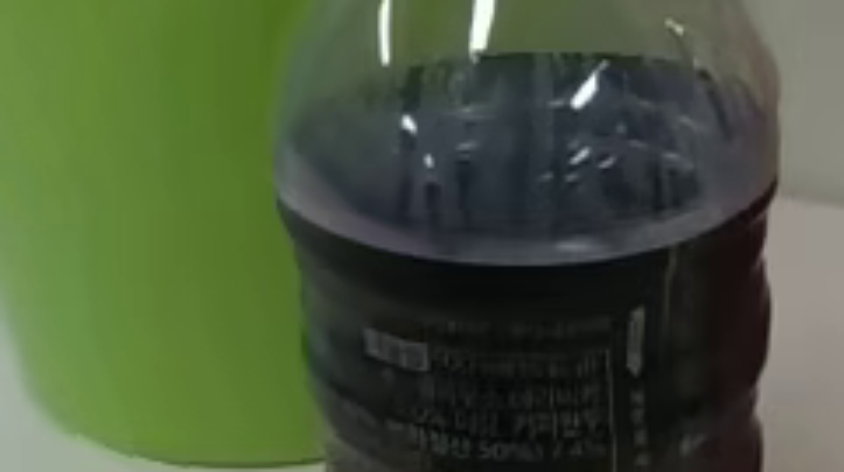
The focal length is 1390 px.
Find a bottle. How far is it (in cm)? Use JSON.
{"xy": [527, 260], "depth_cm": 16.0}
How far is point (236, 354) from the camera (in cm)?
30.3
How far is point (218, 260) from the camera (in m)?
0.289
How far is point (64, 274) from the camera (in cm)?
30.0
